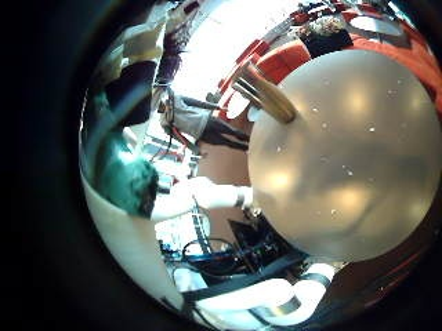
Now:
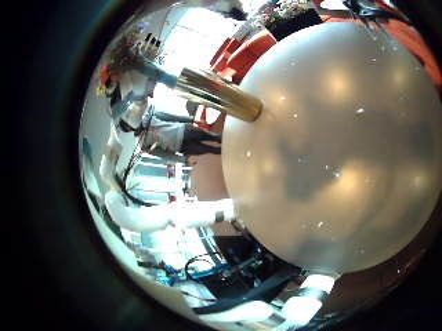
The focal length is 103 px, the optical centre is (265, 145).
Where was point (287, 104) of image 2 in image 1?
[319, 115]
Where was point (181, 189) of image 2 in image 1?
[185, 175]
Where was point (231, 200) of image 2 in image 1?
[251, 189]
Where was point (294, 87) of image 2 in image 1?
[326, 103]
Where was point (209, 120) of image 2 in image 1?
[230, 115]
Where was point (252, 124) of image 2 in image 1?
[284, 126]
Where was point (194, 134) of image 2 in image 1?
[216, 125]
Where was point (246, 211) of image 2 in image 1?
[265, 200]
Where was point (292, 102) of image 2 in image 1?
[322, 115]
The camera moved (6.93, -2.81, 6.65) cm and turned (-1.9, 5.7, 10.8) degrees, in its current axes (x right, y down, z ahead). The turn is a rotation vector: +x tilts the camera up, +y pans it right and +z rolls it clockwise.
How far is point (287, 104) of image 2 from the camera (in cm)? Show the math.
Match in image 1: (319, 115)
Lens distortion: too large to triangulate
Depth ≈ 28.9 cm
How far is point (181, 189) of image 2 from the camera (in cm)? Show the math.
Match in image 1: (185, 175)
Lens distortion: too large to triangulate
Depth ≈ 341.4 cm
